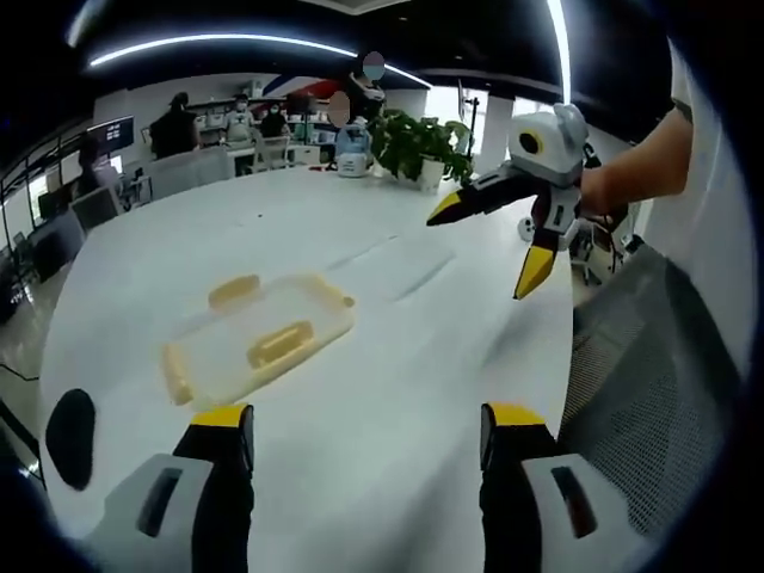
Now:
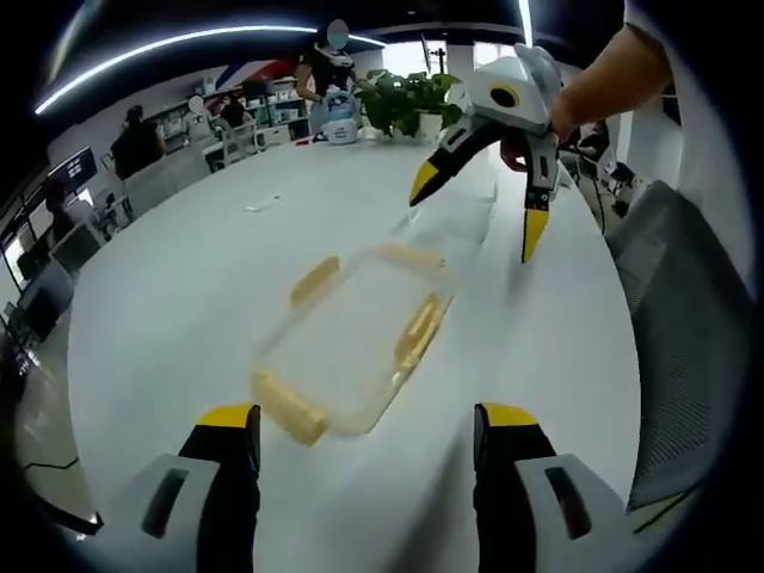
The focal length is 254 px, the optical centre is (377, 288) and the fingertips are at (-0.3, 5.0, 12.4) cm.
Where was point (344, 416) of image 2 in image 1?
[209, 395]
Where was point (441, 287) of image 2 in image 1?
[334, 320]
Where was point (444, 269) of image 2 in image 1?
[353, 307]
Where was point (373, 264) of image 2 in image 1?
[292, 290]
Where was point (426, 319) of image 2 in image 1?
[289, 340]
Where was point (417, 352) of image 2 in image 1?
[275, 366]
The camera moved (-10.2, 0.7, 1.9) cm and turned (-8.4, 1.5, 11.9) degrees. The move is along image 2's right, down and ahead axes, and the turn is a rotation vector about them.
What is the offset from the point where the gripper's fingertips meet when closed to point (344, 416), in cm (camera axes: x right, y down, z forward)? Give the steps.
Same point in image 1: (209, 395)
Lens distortion: too large to triangulate
Depth by eye ≈ 15.1 cm
Right of the camera ≈ -2.2 cm
Down from the camera ≈ 8.4 cm
Offset = (right, down, depth) − fingertips = (-2.2, 8.4, 15.1) − (-0.3, 5.0, 12.4) = (-1.9, 3.4, 2.7) cm
Between the fingers? no
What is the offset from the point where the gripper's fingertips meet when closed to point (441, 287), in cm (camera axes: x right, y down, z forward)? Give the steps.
Same point in image 1: (334, 320)
Lens distortion: small
With the camera's turn undone = (334, 320) rotated by (8.4, -1.5, -11.9) degrees = (331, 292)
Disparity in x = 331 − 441 = -110 px
Pixels from centre = 331 − 377 = -46 px
Depth = (focal length × move right − pixels from centre × move ahead) / disparity = (254 × (-10.2) − (-46) × 1.9) / (-110) = (-2590.8 − (-87.4)) / (-110) = -2503.4 / (-110) = 22.8 cm
Right of the camera = (x − centre x) × depth / focal length = (441 − 377) × 22.8 / 254 = 5.7 cm
Down from the camera = (y − centre y) × depth / focal length = (287 − 288) × 22.8 / 254 = -0.1 cm
Offset = (right, down, depth) − fingertips = (5.7, -0.1, 22.8) − (-0.3, 5.0, 12.4) = (6.0, -5.1, 10.4) cm
Between the fingers? no
